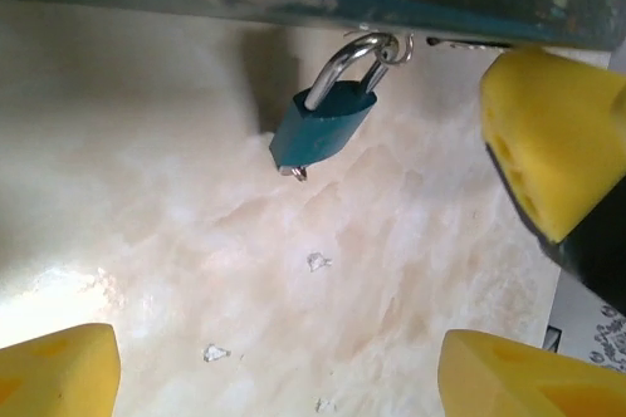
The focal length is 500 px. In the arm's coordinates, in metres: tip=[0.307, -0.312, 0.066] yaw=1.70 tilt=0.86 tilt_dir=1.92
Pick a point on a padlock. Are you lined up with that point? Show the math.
Padlock: at (326, 127)
Spot straight below the gripper: (129, 266)
Gap right in the image ≈ 0.045 m
Gap up in the image ≈ 0.033 m
Image right, in the arm's axes = (cos(yaw), sin(yaw)) = (cos(1.70), sin(1.70)) = (-0.129, 0.992)
Image up, in the arm's axes = (-sin(yaw), cos(yaw)) = (-0.992, -0.129)
Move = gap right · image right + gap up · image up = 0.045 · (-0.129, 0.992) + 0.033 · (-0.992, -0.129) = (-0.039, 0.040) m
New position = tip + move = (0.307, -0.312) + (-0.039, 0.040) = (0.268, -0.272) m
Length of the move = √((-0.039)² + 0.040²) = 0.056 m
Lined up (within 0.02 m)? 0.056 ≥ 0.02, so no
